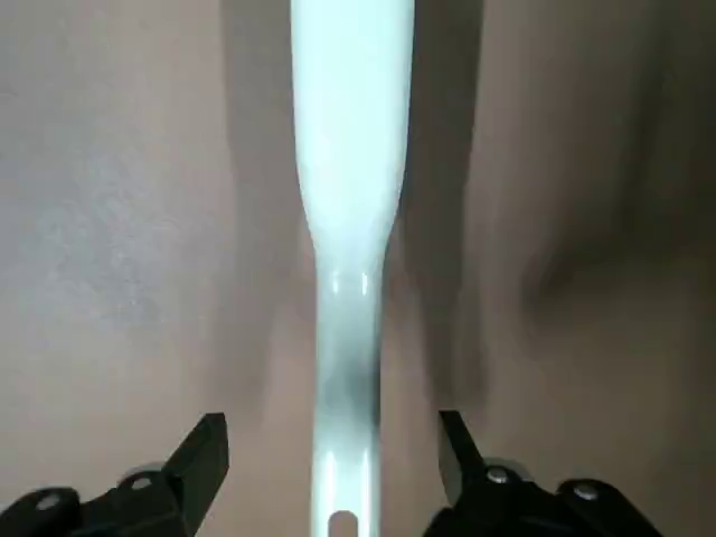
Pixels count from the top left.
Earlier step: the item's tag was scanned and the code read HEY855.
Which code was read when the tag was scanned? HEY855
Order the spot at column 238, row 508 and the spot at column 76, row 39 by distance to the camera: which is closest? Use a full sentence. In this photo, of the spot at column 238, row 508 and the spot at column 76, row 39, the one closer to the camera is the spot at column 76, row 39.
In this image, which is closer: the spot at column 363, row 256 or the spot at column 478, row 200? Use a full sentence. Of the spot at column 478, row 200 and the spot at column 363, row 256, the one nearer the lens is the spot at column 363, row 256.
I want to know how far the spot at column 528, row 169 is from the camera. Use a full sentence. From the viewpoint of this photo, the spot at column 528, row 169 is 19.6 cm away.
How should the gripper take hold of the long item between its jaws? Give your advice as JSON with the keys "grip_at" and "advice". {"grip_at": "the narrow part of the handle", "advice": "close one jaw on each side and grip firmly but gently, since the glossy surface may be slippery"}
camera to the point near column 350, row 280 distance pls
Use a full sentence. From the viewpoint of this photo, the point near column 350, row 280 is 15.3 cm away.
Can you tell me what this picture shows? A glossy, pale whitish-green handle-like object with a hole near its narrow end lies between two black gripper jaws against a plain brownish-beige surface.
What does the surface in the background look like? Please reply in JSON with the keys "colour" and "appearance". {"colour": "brownish beige", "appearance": "plain and smooth-looking, with soft shadows"}
